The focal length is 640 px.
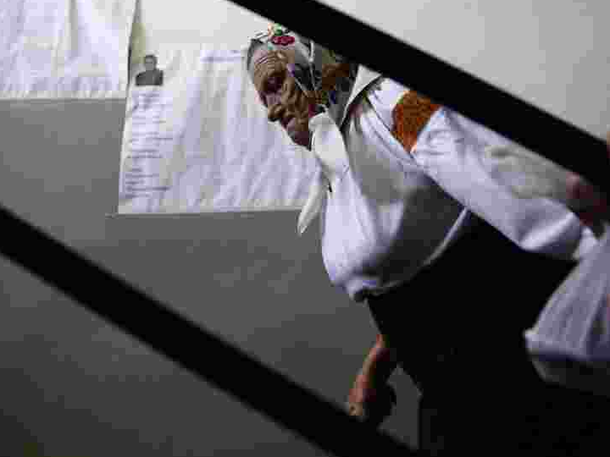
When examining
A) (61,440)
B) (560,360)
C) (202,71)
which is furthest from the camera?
(202,71)

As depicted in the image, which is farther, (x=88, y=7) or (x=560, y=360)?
(x=88, y=7)

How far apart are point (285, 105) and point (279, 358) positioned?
755 mm

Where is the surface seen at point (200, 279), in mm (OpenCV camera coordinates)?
(-285, 140, 1760)

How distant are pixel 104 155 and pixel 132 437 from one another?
0.79 metres

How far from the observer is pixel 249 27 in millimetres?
1950

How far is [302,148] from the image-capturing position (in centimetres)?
183

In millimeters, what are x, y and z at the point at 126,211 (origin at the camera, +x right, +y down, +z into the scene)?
(-501, -47, 1816)

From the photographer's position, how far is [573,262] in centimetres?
85

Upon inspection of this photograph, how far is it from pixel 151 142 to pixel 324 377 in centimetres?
83

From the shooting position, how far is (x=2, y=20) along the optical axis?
1.95 meters

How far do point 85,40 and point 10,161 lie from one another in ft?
1.39

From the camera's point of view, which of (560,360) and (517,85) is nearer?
(560,360)

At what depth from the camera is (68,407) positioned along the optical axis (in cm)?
165

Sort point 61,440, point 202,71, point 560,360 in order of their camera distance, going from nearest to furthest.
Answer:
point 560,360 → point 61,440 → point 202,71

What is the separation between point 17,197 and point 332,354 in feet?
3.25

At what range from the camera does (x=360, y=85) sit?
994 millimetres

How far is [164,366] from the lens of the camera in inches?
66.0

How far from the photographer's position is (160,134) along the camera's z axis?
186cm

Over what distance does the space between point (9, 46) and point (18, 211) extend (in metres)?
0.51

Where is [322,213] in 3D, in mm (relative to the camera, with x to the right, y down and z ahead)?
(34, -29, 1220)

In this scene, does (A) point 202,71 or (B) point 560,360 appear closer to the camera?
(B) point 560,360

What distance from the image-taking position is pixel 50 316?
5.68 feet
